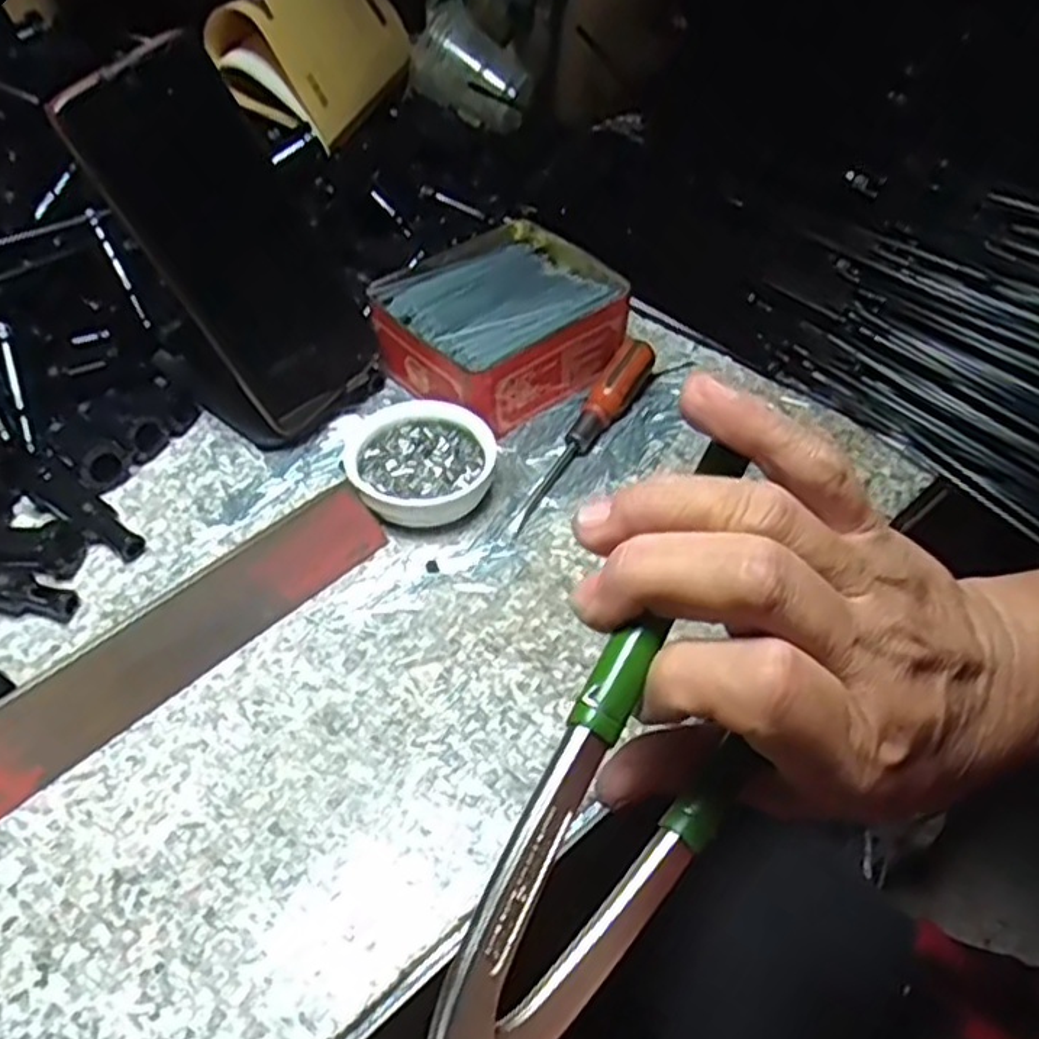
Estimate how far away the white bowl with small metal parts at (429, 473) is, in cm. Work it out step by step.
Edge pixels: (341, 460), (497, 460)
Physical size ≈ 7.8 cm
Apparent size = 497 − 341 = 156 px
Focal length ≈ 880 px
Depth = focal length × physical size ÷ apparent size = 880 × 7.8 ÷ 156 = 44.0 cm
